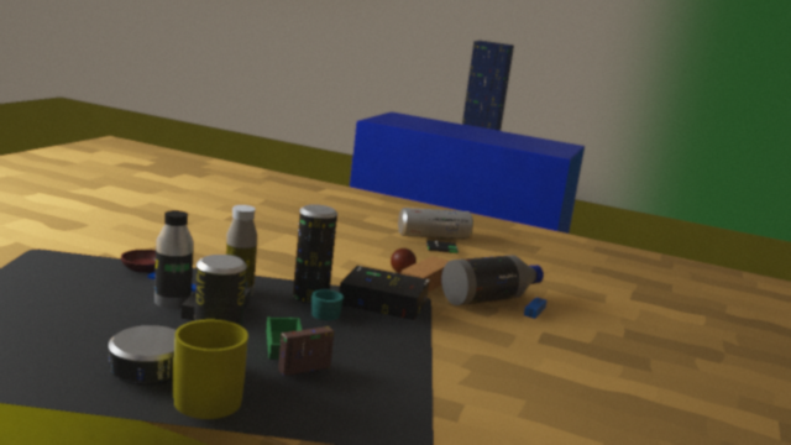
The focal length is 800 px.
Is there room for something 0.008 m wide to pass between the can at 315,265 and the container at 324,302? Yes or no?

yes

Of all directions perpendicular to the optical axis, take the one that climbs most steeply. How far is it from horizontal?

approx. 74 deg

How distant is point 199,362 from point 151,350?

approx. 0.102 m

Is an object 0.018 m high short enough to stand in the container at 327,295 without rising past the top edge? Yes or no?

yes

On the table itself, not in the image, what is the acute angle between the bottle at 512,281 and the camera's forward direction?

approx. 58 deg

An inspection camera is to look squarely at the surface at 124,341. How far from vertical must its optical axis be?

approx. 0 deg

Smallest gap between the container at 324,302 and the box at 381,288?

approx. 0.023 m

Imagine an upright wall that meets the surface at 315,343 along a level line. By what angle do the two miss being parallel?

approx. 0 deg

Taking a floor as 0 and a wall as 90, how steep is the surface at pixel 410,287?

approx. 0 deg

